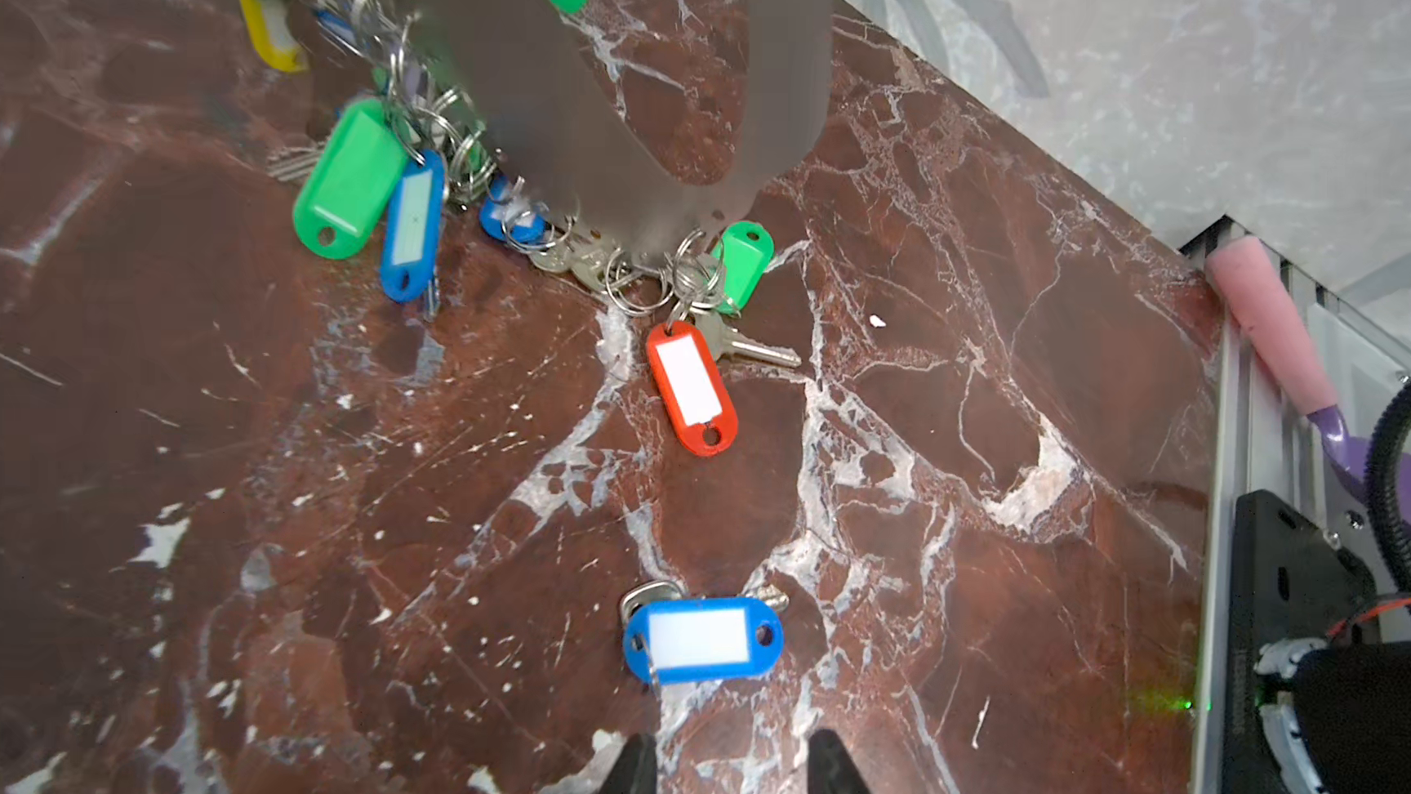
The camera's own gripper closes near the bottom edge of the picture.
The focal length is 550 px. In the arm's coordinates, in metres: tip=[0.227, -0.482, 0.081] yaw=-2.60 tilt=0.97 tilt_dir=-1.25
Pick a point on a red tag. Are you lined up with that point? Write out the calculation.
Red tag: at (689, 381)
Where the gripper would land if lowered straight down: (654, 764)
Offset right in the picture ≈ 0.004 m
Offset up in the picture ≈ 0.111 m
Picture right, in the arm's axes = (cos(yaw), sin(yaw)) = (cos(-2.60), sin(-2.60)) = (-0.857, -0.516)
Picture up, in the arm's axes = (-sin(yaw), cos(yaw)) = (0.516, -0.857)
Move = offset right × picture right + offset up × picture up = 0.004 × (-0.857, -0.516) + 0.111 × (0.516, -0.857) = (0.054, -0.097) m
Goal = tip + move = (0.227, -0.482) + (0.054, -0.097) = (0.281, -0.579) m
Distance to move = √(0.054² + (-0.097)²) = 0.111 m
Lined up (within 0.02 m)? 0.111 ≥ 0.02, so no
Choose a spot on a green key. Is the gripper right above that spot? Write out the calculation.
Green key: at (346, 194)
Where the gripper would land if lowered straight down: (654, 764)
Offset right in the picture ≈ -0.111 m
Offset up in the picture ≈ 0.152 m
Picture right, in the arm's axes = (cos(yaw), sin(yaw)) = (cos(-2.60), sin(-2.60)) = (-0.857, -0.516)
Picture up, in the arm's axes = (-sin(yaw), cos(yaw)) = (0.516, -0.857)
Move = offset right × picture right + offset up × picture up = -0.111 × (-0.857, -0.516) + 0.152 × (0.516, -0.857) = (0.174, -0.073) m
Goal = tip + move = (0.227, -0.482) + (0.174, -0.073) = (0.401, -0.555) m
Distance to move = √(0.174² + (-0.073)²) = 0.189 m
Lined up (within 0.02 m)? 0.189 ≥ 0.02, so no
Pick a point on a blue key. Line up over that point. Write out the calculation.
Blue key: at (716, 640)
Where the gripper would land if lowered straight down: (654, 764)
Offset right in the picture ≈ 0.015 m
Offset up in the picture ≈ 0.031 m
Picture right, in the arm's axes = (cos(yaw), sin(yaw)) = (cos(-2.60), sin(-2.60)) = (-0.857, -0.516)
Picture up, in the arm's axes = (-sin(yaw), cos(yaw)) = (0.516, -0.857)
Move = offset right × picture right + offset up × picture up = 0.015 × (-0.857, -0.516) + 0.031 × (0.516, -0.857) = (0.003, -0.034) m
Goal = tip + move = (0.227, -0.482) + (0.003, -0.034) = (0.230, -0.516) m
Distance to move = √(0.003² + (-0.034)²) = 0.034 m
Lined up already (within 0.02 m)? 0.034 ≥ 0.02, so no
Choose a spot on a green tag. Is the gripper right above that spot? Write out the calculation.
Green tag: at (744, 247)
Where the gripper would land if lowered straight down: (654, 764)
Offset right in the picture ≈ 0.023 m
Offset up in the picture ≈ 0.170 m
Picture right, in the arm's axes = (cos(yaw), sin(yaw)) = (cos(-2.60), sin(-2.60)) = (-0.857, -0.516)
Picture up, in the arm's axes = (-sin(yaw), cos(yaw)) = (0.516, -0.857)
Move = offset right × picture right + offset up × picture up = 0.023 × (-0.857, -0.516) + 0.170 × (0.516, -0.857) = (0.068, -0.158) m
Goal = tip + move = (0.227, -0.482) + (0.068, -0.158) = (0.295, -0.640) m
Distance to move = √(0.068² + (-0.158)²) = 0.172 m
Lined up (within 0.02 m)? 0.172 ≥ 0.02, so no
